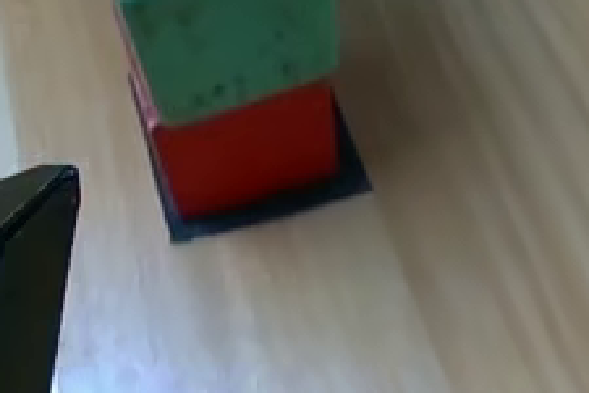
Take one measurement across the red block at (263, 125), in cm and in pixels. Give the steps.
Actual size ≈ 4.1 cm
Edges: (151, 148), (333, 111)
Size in the image = √((333 − 151)² + (148 − 111)²) = 186 px
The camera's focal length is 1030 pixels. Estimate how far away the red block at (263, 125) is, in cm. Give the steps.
Depth = focal length × actual size ÷ size in the image = 1030 × 4.1 ÷ 186 = 22.7 cm
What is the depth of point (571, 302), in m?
0.223
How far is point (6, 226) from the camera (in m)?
0.104
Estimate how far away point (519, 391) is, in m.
0.212
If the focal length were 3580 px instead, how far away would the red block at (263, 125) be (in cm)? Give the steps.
Depth = focal length × actual size ÷ size in the image = 3580 × 4.1 ÷ 186 = 78.9 cm
